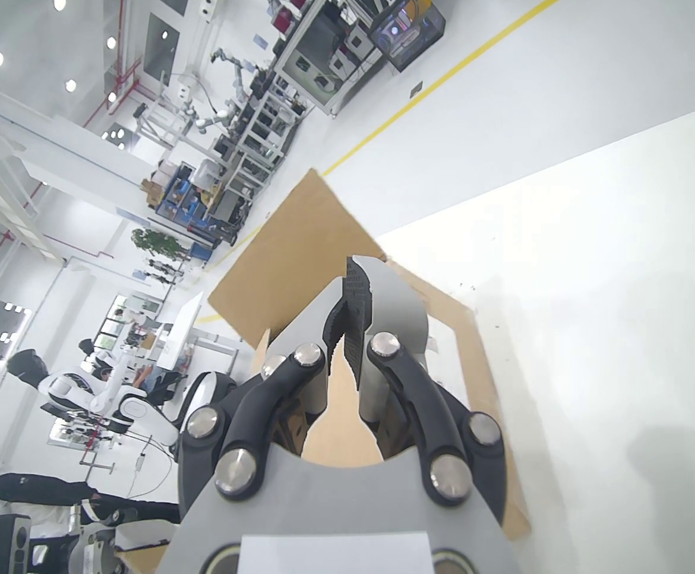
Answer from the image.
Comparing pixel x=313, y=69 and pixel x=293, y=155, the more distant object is pixel x=293, y=155.
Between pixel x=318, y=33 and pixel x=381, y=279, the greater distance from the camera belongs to pixel x=318, y=33.
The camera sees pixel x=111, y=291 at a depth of 599 centimetres.
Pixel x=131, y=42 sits 493 centimetres from the camera.
